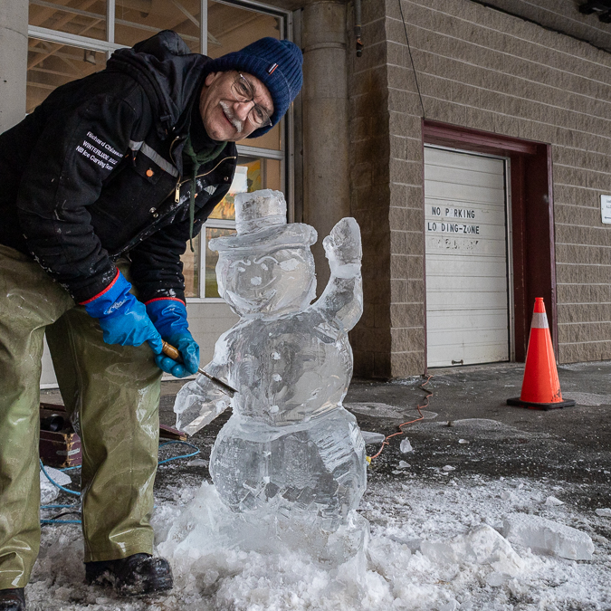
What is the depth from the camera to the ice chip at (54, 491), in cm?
253.1
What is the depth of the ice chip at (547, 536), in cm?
197.1
